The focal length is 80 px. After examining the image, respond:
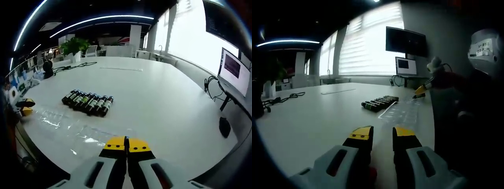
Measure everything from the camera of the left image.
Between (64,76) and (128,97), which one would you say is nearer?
(128,97)

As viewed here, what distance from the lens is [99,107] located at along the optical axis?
20.1 centimetres

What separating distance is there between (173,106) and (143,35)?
6.300 meters

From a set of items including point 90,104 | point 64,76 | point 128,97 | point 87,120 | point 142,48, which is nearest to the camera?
point 87,120

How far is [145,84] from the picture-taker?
1.197 ft

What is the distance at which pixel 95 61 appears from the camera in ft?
2.432

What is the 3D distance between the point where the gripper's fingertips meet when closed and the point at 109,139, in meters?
0.064

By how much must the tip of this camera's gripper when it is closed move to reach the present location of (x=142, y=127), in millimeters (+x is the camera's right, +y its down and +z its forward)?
(19, 15, 52)

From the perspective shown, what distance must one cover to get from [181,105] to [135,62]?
62.2 centimetres

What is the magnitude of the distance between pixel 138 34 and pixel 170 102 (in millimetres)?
5459

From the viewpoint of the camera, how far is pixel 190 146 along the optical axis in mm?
130

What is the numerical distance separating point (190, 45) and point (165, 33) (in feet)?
5.793

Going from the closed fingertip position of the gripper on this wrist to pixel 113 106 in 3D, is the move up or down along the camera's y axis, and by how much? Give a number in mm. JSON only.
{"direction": "up", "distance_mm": 28}

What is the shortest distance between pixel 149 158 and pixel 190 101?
328 mm

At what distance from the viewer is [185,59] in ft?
3.980

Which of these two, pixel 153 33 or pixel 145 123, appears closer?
pixel 145 123

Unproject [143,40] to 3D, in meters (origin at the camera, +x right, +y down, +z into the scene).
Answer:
(0.977, -4.010, 4.903)

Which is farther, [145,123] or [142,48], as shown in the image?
[142,48]

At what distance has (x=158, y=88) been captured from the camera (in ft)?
1.114

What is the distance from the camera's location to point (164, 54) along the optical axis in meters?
2.254

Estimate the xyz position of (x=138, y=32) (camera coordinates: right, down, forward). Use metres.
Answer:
(0.532, -3.977, 4.023)

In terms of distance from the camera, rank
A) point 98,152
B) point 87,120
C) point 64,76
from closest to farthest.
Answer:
point 98,152 → point 87,120 → point 64,76

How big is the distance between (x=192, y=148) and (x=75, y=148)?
253 mm

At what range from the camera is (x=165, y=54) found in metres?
2.140

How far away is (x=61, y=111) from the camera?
188 mm

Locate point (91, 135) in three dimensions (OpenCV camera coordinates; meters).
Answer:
(-0.081, 0.082, 0.147)

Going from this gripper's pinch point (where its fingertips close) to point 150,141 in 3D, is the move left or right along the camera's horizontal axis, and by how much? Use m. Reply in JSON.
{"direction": "right", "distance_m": 0.032}
